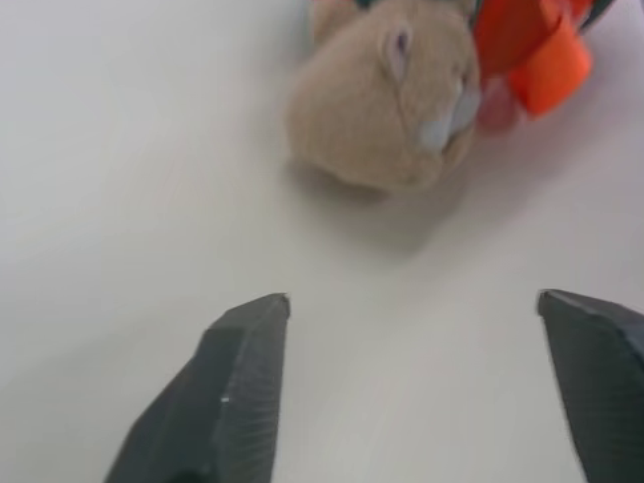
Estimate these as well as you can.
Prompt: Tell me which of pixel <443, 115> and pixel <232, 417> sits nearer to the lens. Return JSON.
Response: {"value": "pixel <232, 417>"}

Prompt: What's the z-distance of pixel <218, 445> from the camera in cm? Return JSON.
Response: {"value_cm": 6.1}

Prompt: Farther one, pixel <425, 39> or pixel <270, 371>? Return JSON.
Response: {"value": "pixel <425, 39>"}

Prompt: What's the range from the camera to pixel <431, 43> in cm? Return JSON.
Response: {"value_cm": 18.4}

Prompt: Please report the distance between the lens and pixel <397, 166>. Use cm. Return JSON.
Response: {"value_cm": 19.9}

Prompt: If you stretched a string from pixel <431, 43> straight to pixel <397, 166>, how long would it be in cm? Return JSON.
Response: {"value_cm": 4.5}

